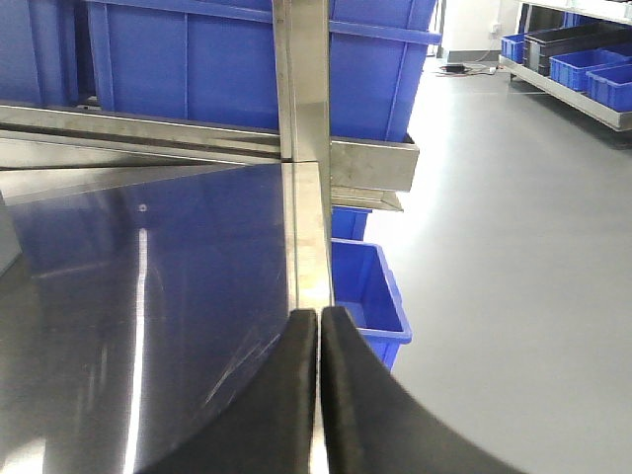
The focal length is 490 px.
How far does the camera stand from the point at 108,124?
0.66 metres

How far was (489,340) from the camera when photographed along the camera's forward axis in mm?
1466

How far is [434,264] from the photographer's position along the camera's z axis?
183.5 centimetres

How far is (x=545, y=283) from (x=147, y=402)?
66.15 inches

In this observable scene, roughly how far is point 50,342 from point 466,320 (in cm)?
139.3

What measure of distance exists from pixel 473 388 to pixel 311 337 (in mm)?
1345

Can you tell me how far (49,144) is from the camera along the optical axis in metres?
0.64

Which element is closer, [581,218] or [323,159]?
[323,159]

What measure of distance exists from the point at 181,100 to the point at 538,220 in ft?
6.05

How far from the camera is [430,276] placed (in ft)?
5.79

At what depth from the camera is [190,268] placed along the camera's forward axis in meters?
0.43

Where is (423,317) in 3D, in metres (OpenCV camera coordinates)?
(0.340, 0.305, 1.561)

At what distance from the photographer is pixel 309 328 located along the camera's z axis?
0.338 feet

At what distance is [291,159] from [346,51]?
0.17 m

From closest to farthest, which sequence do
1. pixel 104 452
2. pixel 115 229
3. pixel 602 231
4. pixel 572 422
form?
pixel 104 452, pixel 115 229, pixel 572 422, pixel 602 231

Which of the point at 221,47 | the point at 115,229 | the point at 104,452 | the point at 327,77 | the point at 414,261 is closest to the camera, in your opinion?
the point at 104,452

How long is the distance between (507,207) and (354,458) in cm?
234.4

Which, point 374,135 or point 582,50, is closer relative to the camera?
point 374,135

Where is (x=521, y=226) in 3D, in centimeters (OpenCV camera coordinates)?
(86.8, 2.0, 207.7)

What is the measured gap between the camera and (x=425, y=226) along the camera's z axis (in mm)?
2086

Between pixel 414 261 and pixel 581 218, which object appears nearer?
pixel 414 261

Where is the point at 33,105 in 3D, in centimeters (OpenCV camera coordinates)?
(-38.0, -15.7, 66.2)

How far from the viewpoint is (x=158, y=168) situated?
636mm
